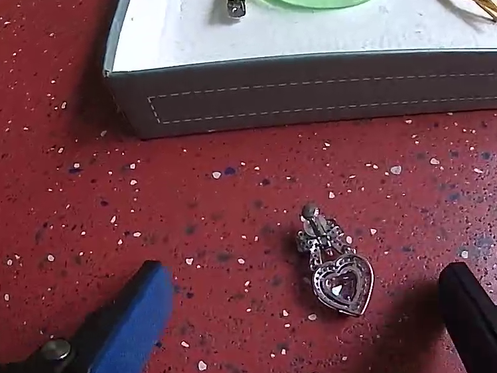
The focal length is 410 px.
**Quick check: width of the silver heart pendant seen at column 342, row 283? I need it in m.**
0.02 metres

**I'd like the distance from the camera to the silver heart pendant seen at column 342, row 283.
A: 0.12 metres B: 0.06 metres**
A: 0.12 metres

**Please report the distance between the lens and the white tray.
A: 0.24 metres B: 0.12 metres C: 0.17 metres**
B: 0.12 metres

